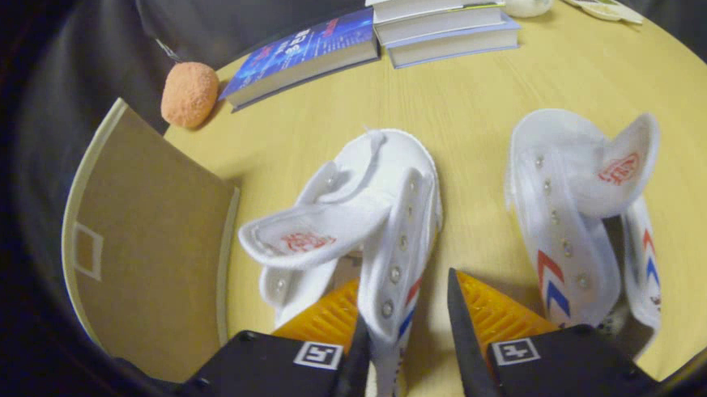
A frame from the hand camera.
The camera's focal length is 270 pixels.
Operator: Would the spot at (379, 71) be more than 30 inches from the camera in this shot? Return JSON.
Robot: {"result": false}
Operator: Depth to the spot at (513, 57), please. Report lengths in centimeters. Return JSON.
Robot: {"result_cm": 23.0}
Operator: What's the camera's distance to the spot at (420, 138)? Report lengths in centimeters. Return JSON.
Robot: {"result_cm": 22.2}
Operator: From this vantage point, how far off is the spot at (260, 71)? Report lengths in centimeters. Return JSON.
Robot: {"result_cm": 36.7}
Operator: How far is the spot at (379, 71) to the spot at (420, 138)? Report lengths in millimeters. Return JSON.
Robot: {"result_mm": 150}
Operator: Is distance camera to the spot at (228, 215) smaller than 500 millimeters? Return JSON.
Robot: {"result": true}
